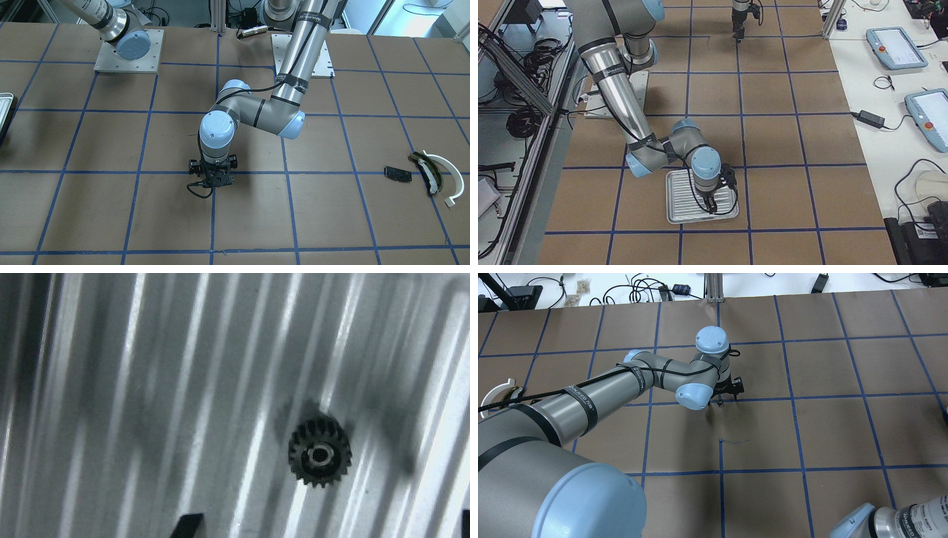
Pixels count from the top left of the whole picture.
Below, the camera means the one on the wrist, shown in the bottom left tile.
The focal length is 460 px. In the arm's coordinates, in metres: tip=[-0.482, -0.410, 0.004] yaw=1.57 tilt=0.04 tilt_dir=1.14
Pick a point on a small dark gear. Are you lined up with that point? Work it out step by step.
Small dark gear: at (320, 456)
Going straight down, the gripper lands at: (328, 513)
Error right in the picture ≈ -0.003 m
Error up in the picture ≈ 0.025 m
Picture right, in the arm's axes = (cos(yaw), sin(yaw)) = (cos(1.57), sin(1.57)) = (0.001, 1.000)
Picture up, in the arm's axes = (-sin(yaw), cos(yaw)) = (-1.000, 0.001)
Move = error right * picture right + error up * picture up = -0.003 * (0.001, 1.000) + 0.025 * (-1.000, 0.001) = (-0.025, -0.003) m
New position = tip + move = (-0.482, -0.410) + (-0.025, -0.003) = (-0.507, -0.413) m
Distance to move = sqrt((-0.025)^2 + (-0.003)^2) = 0.025 m
Lined up (within 0.02 m)? 0.025 >= 0.02, so no
